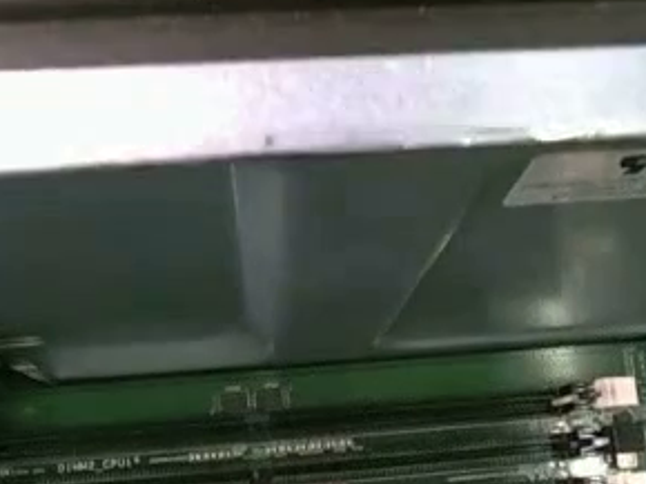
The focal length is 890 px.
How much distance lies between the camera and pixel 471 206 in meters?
0.11

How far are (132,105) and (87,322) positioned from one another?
0.10m

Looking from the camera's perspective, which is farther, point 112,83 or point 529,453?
point 529,453

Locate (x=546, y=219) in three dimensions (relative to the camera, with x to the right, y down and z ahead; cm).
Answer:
(2.9, -0.3, 11.4)

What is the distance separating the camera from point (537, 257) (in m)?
0.13

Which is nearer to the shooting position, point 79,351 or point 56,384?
point 79,351

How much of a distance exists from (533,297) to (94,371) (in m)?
0.09

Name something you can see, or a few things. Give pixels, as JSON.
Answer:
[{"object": "case wall", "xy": [301, 233]}]

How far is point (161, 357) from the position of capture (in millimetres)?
182

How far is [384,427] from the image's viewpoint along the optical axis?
198mm

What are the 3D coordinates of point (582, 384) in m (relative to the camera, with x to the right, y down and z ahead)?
(0.059, 0.032, 0.197)

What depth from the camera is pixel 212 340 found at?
0.17m

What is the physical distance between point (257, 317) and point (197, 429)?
50 millimetres

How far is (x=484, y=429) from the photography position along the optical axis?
0.20 meters

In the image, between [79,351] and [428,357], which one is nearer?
[79,351]

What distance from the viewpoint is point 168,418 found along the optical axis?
19.6 cm

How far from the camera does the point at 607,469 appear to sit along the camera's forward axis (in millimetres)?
188

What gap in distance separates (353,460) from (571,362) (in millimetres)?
57
